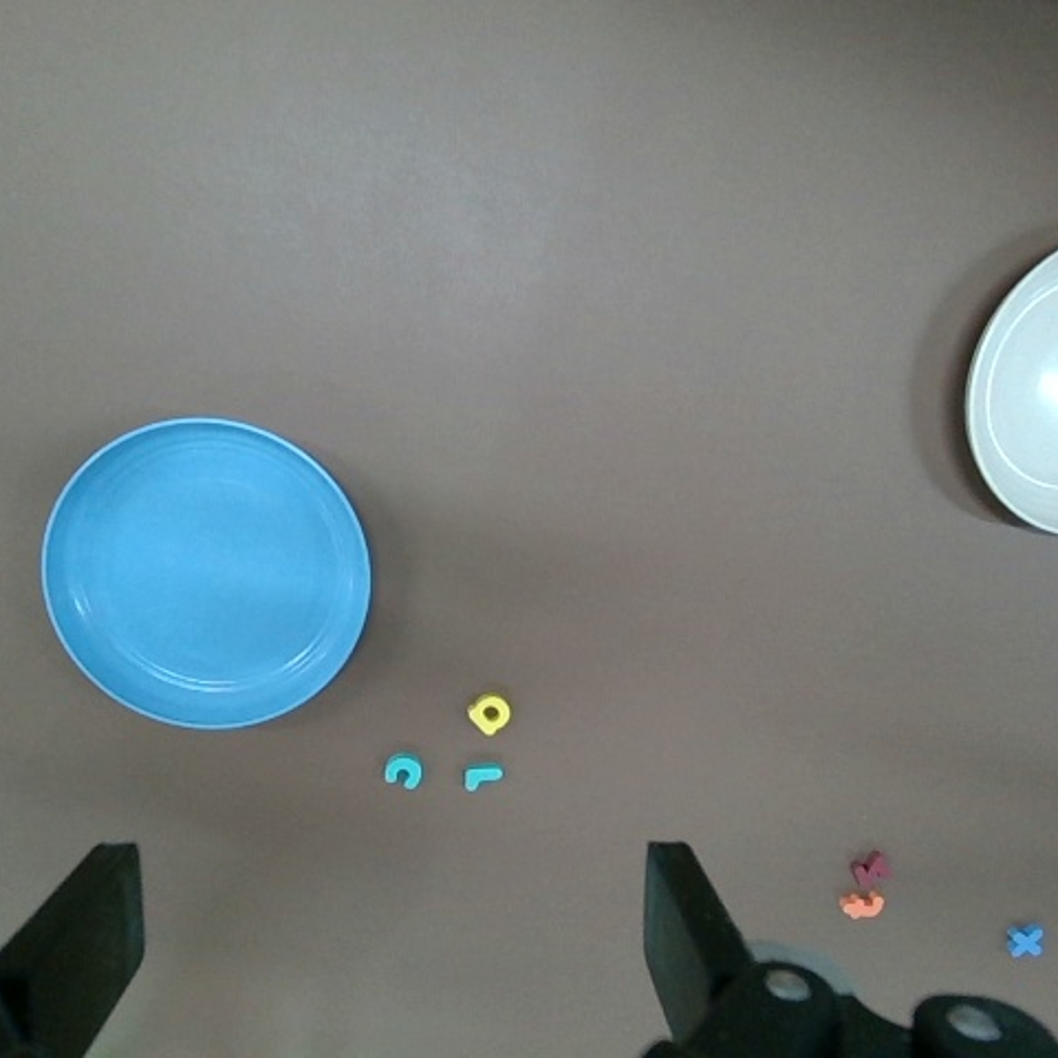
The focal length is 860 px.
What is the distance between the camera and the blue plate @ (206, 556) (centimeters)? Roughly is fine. 54cm.
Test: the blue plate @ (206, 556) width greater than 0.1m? Yes.
